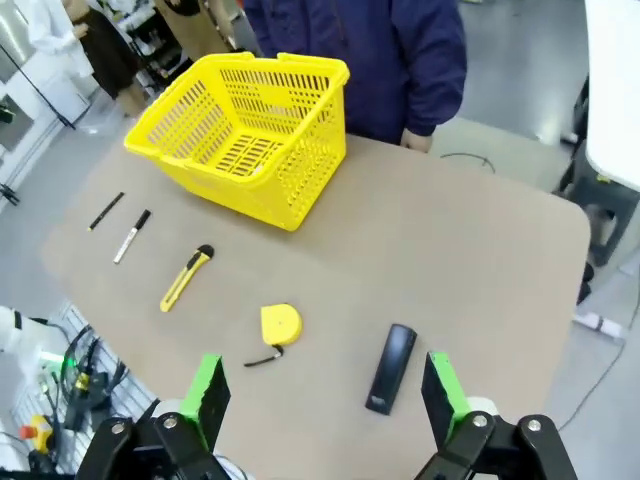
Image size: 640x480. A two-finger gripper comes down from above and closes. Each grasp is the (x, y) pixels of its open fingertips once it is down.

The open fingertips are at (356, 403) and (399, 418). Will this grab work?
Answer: No

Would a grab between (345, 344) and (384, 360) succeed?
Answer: No

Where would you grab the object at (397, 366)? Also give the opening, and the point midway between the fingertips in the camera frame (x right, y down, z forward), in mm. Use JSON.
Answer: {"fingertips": [[372, 365], [411, 377]], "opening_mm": 52, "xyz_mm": [91, 158, 440]}

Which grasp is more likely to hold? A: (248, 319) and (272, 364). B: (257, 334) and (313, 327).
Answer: B

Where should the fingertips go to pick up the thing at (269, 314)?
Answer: [[266, 351], [301, 307]]

